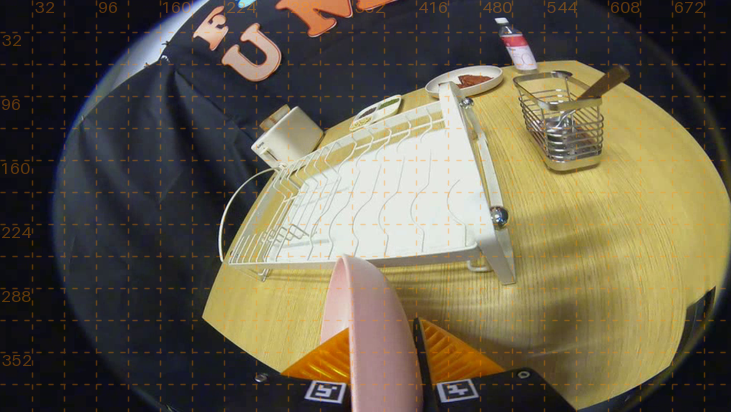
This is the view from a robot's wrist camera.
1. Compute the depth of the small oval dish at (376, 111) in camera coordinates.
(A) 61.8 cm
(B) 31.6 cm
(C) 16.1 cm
A
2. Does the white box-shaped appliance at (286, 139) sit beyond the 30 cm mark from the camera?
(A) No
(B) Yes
B
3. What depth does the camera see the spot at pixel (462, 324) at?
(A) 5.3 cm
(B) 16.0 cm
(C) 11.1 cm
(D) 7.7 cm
B
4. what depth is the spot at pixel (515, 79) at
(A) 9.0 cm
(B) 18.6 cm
B
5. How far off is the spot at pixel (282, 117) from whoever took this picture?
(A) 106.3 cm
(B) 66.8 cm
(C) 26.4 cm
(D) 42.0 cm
B
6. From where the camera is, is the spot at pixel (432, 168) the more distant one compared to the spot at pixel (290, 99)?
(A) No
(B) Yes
A
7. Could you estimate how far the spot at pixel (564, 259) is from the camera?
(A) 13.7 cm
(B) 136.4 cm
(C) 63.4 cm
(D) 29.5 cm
A
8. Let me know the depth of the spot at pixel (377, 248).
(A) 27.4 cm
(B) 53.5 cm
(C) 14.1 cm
A
